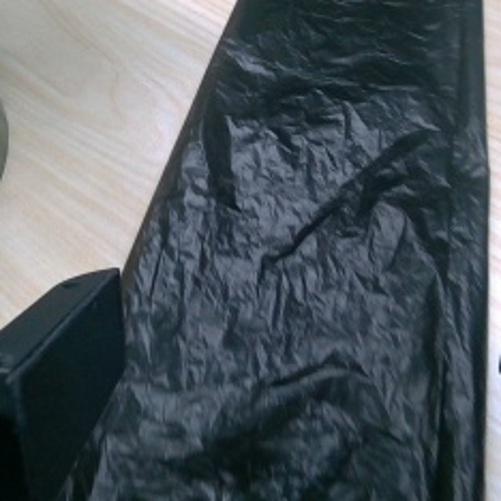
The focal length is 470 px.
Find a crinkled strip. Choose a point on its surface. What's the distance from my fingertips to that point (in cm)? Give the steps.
Where the fingertips would meet: at (303, 283), depth ≈ 11.2 cm
Crinkled strip: at (326, 257), depth ≈ 15.6 cm
Forward = object depth - fingertip depth = 15.6 - 11.2 = 4.4 cm
Right of the fingertips ≈ 1.1 cm
Down from the fingertips ≈ -0.6 cm
Distance = sqrt(forward^2 + right^2 + down^2) = sqrt(4.4^2 + 1.1^2 + (-0.6)^2) = 4.6 cm
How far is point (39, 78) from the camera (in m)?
0.208
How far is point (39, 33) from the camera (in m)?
0.222
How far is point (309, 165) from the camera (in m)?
0.177
